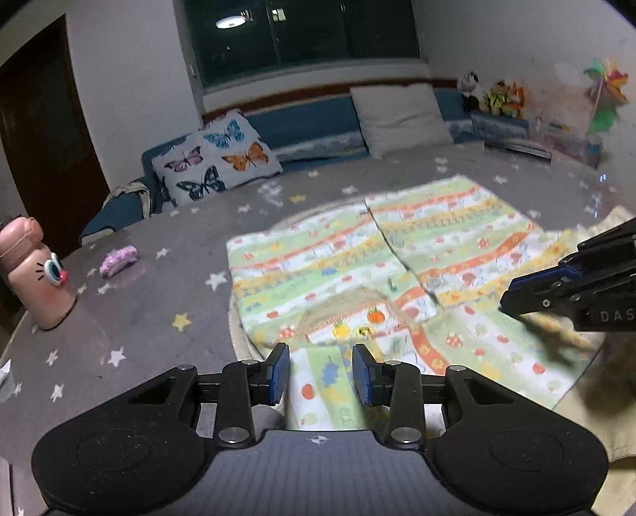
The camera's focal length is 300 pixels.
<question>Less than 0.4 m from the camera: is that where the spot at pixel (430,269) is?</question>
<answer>Yes</answer>
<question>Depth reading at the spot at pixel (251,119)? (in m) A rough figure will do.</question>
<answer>1.6 m</answer>
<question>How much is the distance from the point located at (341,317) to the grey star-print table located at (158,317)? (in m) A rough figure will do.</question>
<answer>0.2 m</answer>
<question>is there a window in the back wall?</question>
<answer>Yes, there's a dark window above the blue seating.</answer>
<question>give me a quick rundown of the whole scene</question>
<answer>A black gripper is over a grey surface printed with stars, where a pastel patchwork cloth with fruit prints is spread out. A pink object with a cartoon eye and a small pink-purple item sit to the left, and another black gripper reaches in from the right. Behind are blue seating with cushions, some toys and a pinwheel, a window and a dark brown door.</answer>
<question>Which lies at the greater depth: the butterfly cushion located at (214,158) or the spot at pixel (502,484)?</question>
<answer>The butterfly cushion located at (214,158)</answer>
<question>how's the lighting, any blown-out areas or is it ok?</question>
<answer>It's fairly even indoor light, with the room clear and the window behind looking dark.</answer>
